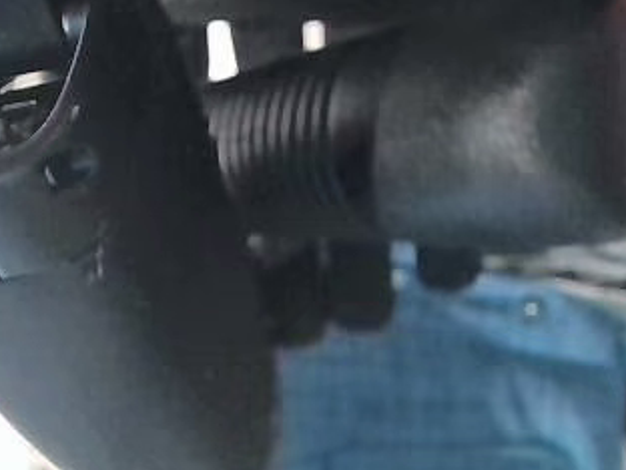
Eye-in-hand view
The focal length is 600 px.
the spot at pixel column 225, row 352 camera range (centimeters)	8.4
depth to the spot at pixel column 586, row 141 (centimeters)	7.4
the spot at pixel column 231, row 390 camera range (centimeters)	8.6
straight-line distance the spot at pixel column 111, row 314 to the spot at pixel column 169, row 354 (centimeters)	1.0
